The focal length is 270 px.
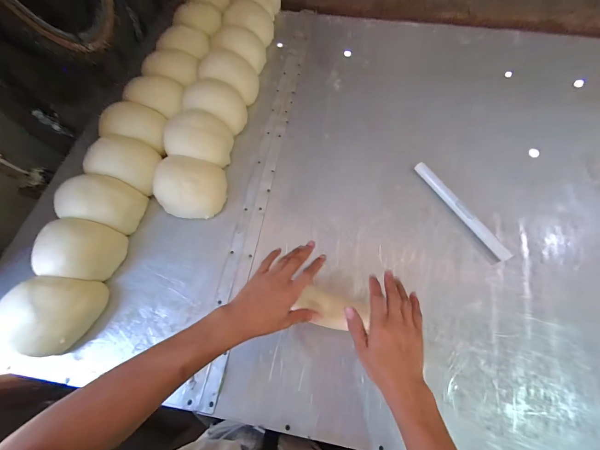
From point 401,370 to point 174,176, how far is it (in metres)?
0.485

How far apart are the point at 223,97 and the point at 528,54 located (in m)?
0.798

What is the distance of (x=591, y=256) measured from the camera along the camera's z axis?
19.86 inches

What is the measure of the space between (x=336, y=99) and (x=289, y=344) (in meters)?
0.571

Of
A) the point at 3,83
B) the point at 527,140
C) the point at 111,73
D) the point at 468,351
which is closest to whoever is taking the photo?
the point at 468,351

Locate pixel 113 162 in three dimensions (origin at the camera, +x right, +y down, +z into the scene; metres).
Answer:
(-0.355, -0.119, 0.518)

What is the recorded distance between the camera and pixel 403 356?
1.094 ft

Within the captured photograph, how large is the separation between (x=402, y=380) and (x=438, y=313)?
187 millimetres

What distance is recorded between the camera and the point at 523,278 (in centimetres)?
49.3

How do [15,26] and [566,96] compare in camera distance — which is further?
[566,96]

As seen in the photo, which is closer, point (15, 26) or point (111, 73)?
point (15, 26)

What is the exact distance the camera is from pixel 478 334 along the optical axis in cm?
45.4

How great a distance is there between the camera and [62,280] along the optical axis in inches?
16.34

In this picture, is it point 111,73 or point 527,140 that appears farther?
point 111,73

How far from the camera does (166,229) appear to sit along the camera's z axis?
52.3cm

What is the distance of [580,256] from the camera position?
1.667 ft

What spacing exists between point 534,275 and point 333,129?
1.616 ft

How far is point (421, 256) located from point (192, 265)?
43.0cm

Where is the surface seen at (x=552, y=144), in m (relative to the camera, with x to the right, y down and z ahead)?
(0.558, -0.177, 0.601)

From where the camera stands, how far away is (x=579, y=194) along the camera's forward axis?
22.05 inches

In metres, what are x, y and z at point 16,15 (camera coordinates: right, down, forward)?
(-0.484, -0.357, 0.464)

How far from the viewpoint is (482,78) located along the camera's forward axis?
0.698m

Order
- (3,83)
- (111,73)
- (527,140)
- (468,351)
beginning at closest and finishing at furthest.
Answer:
(468,351)
(3,83)
(527,140)
(111,73)
